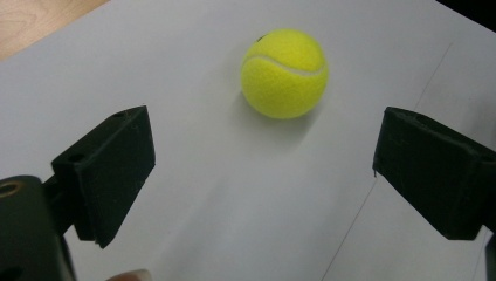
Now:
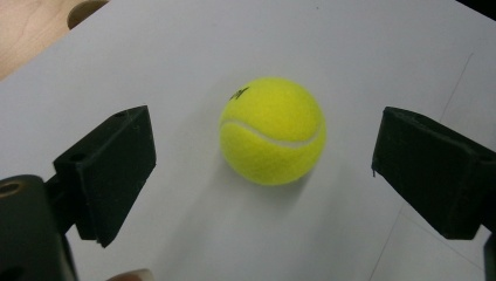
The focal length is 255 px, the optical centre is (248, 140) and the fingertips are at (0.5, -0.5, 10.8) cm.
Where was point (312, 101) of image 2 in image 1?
[318, 46]
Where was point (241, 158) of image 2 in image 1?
[260, 85]
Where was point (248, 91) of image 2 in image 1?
[268, 35]
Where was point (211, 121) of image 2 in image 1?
[230, 74]
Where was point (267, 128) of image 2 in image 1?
[283, 58]
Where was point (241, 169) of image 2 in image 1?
[259, 96]
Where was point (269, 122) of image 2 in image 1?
[285, 53]
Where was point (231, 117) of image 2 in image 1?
[253, 53]
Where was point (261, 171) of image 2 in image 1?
[275, 96]
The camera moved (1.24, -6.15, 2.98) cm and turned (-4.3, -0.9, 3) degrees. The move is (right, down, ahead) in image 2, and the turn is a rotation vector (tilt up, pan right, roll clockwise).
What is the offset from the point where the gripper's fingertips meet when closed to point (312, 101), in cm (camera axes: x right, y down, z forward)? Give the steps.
Match in image 1: (318, 46)
Lens distortion: small
Corrected for the turn = (318, 46) rotated by (4.3, 0.9, -3) degrees = (319, 19)
Parallax in y = 19 - 101 = -82 px
Pixels from centre = 19 - 140 = -121 px
Depth = (focal length * move down - pixels from centre * move ahead) / parallax = (255 * (-6.15) - (-121) * 2.98) / (-82) = (-1568.25 - (-360.58)) / (-82) = -1207.67 / (-82) = 14.7 cm
Right of the camera = (x - centre x) * depth / focal length = (312 - 248) * 14.7 / 255 = 3.7 cm
Down from the camera = (y - centre y) * depth / focal length = (101 - 140) * 14.7 / 255 = -2.2 cm
From the fingertips = (right, down, depth) - fingertips = (3.7, -2.2, 14.7) - (0.5, -0.5, 10.8) = (3.2, -1.7, 3.9) cm
If I closed now, would that point be between the fingertips? no
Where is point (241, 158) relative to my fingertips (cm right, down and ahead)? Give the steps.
Match in image 1: (260, 85)
Lens distortion: small
Corrected for the turn = (260, 85) rotated by (4.3, 0.9, -3) degrees = (261, 64)
Parallax in y = 64 - 158 = -94 px
Pixels from centre = 64 - 140 = -76 px
Depth = (focal length * move down - pixels from centre * move ahead) / parallax = (255 * (-6.15) - (-76) * 2.98) / (-94) = (-1568.25 - (-226.48)) / (-94) = -1341.77 / (-94) = 14.3 cm
Right of the camera = (x - centre x) * depth / focal length = (241 - 248) * 14.3 / 255 = -0.4 cm
Down from the camera = (y - centre y) * depth / focal length = (158 - 140) * 14.3 / 255 = 1.0 cm
From the fingertips = (right, down, depth) - fingertips = (-0.4, 1.0, 14.3) - (0.5, -0.5, 10.8) = (-0.9, 1.5, 3.5) cm
If I closed now, would that point be between the fingertips? no
